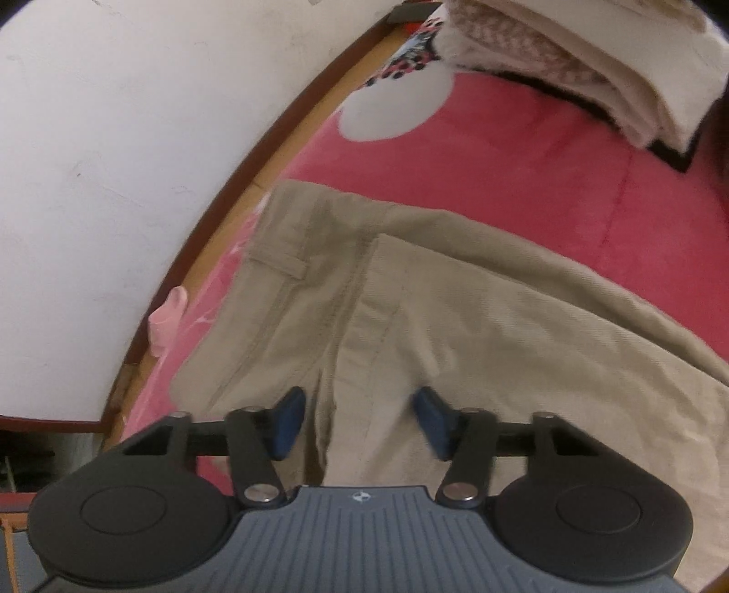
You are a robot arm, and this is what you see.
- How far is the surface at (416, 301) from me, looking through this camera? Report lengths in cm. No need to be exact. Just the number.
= 16
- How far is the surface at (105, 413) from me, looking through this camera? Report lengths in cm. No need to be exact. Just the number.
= 105
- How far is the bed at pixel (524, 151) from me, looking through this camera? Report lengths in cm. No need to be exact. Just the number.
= 18
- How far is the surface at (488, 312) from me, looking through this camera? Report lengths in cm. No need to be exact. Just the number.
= 14
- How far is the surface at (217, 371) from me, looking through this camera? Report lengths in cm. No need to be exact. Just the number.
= 20
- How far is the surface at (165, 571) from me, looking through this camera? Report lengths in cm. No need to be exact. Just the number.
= 3
